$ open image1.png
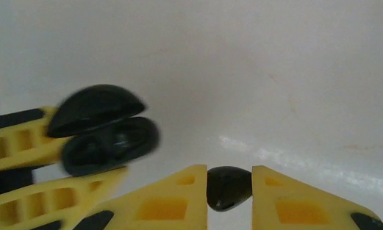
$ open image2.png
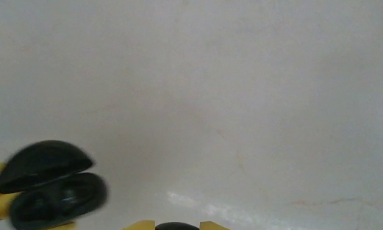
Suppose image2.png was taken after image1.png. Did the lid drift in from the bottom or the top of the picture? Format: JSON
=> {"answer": "the top"}
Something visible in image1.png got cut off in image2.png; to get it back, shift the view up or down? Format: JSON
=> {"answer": "down"}
